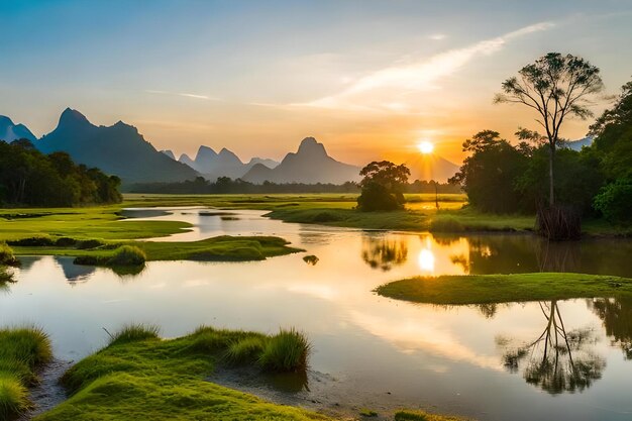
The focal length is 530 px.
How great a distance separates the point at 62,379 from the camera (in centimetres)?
1377

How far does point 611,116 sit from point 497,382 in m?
64.1

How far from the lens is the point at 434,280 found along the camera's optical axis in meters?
28.3

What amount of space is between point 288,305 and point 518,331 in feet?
32.1

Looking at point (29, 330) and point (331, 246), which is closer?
point (29, 330)

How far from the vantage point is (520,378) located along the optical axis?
14328mm

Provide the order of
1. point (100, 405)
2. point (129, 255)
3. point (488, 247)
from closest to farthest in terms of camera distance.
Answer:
point (100, 405), point (129, 255), point (488, 247)

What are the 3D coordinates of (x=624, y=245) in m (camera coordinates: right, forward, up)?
(28.27, 48.50, -3.24)

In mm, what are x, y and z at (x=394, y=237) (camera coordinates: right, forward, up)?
(8933, 60406, -3112)

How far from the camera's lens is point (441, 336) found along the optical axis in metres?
18.3

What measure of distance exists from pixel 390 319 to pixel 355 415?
370 inches

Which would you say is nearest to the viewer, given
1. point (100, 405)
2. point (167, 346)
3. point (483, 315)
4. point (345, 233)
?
point (100, 405)

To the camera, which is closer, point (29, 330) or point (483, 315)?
point (29, 330)

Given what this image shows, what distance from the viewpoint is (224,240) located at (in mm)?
47812

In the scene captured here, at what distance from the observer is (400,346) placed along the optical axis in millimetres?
17188

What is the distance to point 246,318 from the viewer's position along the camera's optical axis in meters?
21.4

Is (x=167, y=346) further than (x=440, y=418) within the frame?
Yes

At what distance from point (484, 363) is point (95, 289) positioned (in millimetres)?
19987

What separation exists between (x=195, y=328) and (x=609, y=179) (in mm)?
58896

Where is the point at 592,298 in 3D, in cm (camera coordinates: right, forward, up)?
(1275, 2444, -406)

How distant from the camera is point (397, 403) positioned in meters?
12.5

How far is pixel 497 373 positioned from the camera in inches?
579

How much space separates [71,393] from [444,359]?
1029 cm
